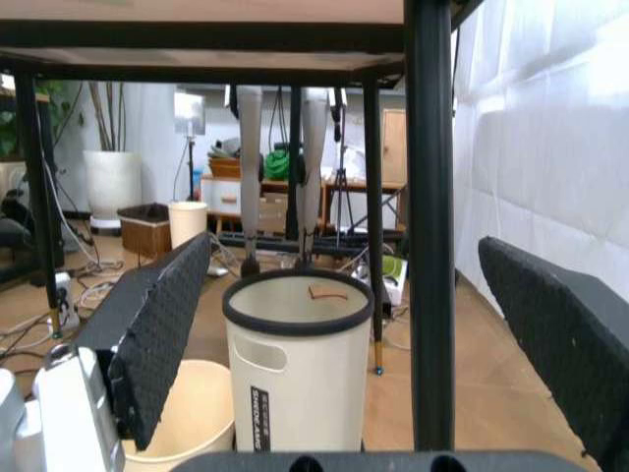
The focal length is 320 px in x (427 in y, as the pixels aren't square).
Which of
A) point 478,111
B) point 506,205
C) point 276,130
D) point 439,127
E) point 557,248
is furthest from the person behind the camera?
point 276,130

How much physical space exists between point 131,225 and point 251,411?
2.07 metres

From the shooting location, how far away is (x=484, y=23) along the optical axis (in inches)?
63.07

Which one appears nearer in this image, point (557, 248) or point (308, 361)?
point (308, 361)

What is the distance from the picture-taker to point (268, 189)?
2.36 meters

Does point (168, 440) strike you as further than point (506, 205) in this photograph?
No

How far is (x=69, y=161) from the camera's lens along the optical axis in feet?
9.34

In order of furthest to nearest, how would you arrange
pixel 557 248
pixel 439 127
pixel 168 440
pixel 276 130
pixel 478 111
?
pixel 276 130, pixel 478 111, pixel 557 248, pixel 168 440, pixel 439 127

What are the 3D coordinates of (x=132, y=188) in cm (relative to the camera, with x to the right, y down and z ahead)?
(-145.2, -28.5, 254.2)

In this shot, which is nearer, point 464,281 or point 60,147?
point 464,281

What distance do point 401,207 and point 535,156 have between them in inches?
46.24

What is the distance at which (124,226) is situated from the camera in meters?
2.18

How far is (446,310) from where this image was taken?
34.8 cm

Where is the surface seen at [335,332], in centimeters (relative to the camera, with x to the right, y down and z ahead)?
(2.8, 8.9, 39.1)

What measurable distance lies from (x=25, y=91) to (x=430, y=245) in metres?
1.30

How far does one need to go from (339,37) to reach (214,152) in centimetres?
199.9

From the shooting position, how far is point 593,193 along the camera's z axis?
885 mm

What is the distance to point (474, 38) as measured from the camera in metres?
1.73

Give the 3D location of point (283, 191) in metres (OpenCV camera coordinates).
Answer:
(-0.217, -0.247, 2.366)

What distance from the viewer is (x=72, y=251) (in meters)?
2.12

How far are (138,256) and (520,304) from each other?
2377 mm

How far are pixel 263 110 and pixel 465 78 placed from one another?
1.47m

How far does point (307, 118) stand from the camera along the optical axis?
122.2 centimetres
